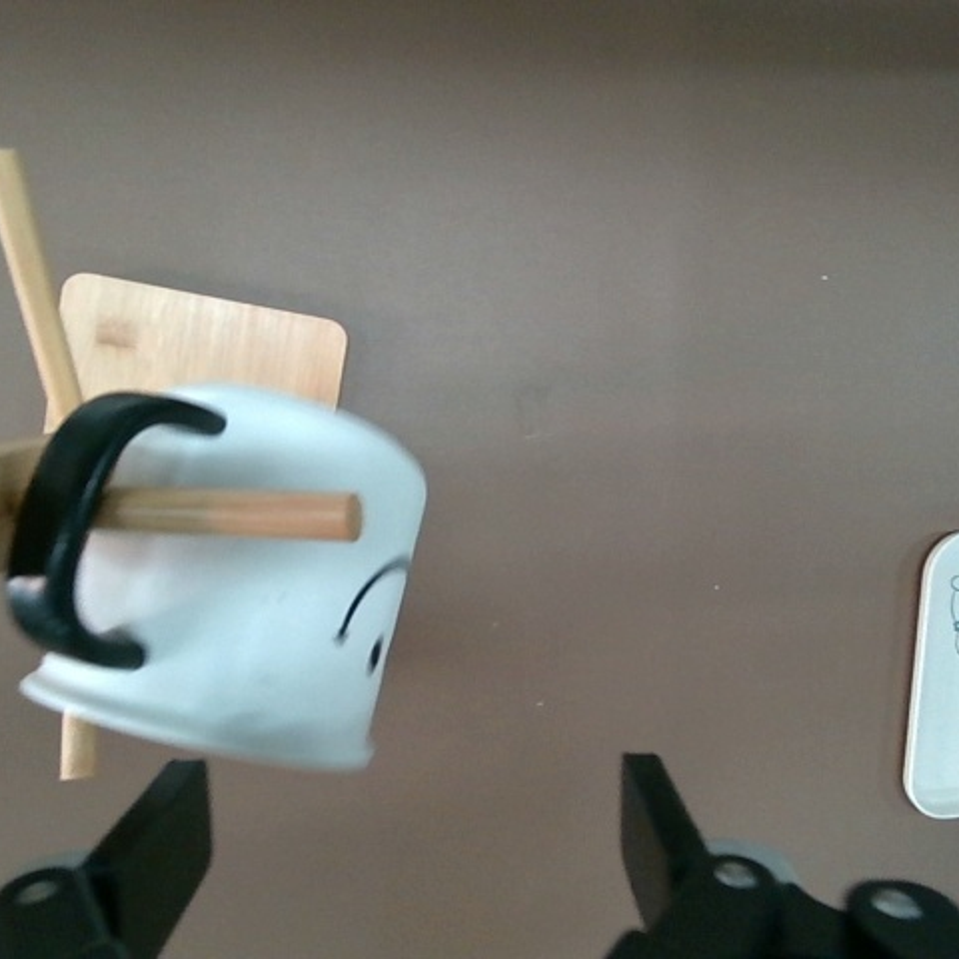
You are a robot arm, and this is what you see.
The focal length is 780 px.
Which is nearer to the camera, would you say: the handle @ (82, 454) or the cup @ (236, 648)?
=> The handle.
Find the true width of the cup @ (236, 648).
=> 9.2 cm.
